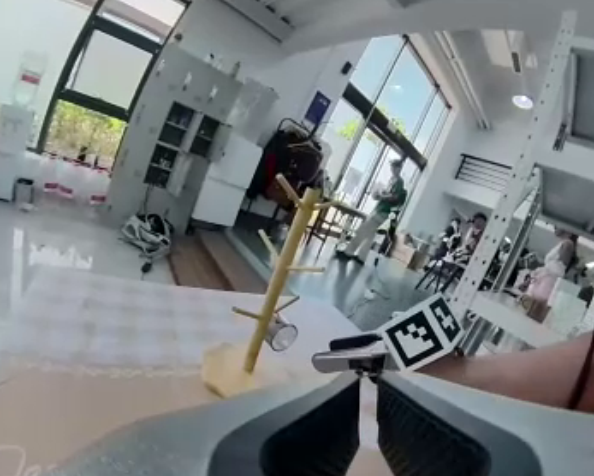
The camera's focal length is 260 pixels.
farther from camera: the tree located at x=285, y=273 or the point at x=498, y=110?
The point at x=498, y=110.
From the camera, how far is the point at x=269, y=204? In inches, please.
147 in.
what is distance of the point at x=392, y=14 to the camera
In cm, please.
166 cm.
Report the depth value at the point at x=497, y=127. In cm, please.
484 cm.
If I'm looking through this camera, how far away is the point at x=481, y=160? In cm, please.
513 cm.
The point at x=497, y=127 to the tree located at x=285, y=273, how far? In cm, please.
714 cm.
